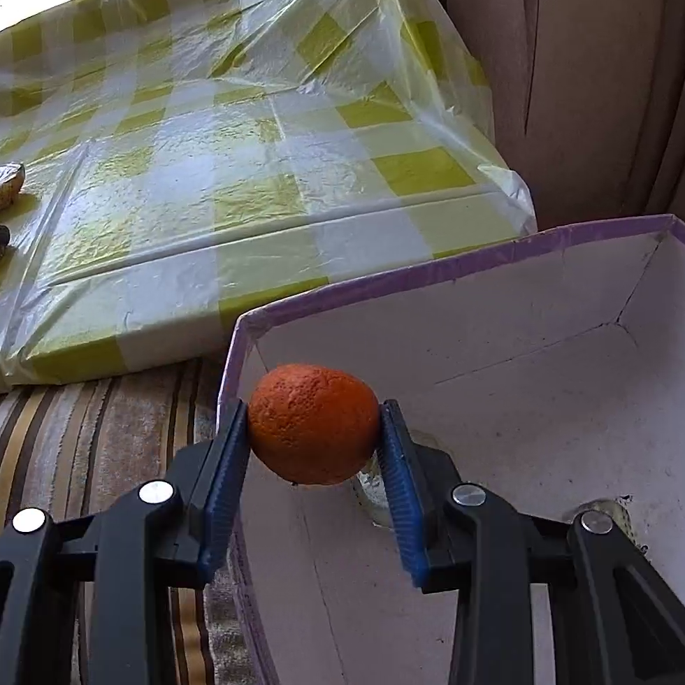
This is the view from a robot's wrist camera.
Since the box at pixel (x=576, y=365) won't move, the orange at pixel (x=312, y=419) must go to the right in the image to meet it.
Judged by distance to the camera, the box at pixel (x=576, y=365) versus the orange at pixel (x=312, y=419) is farther.
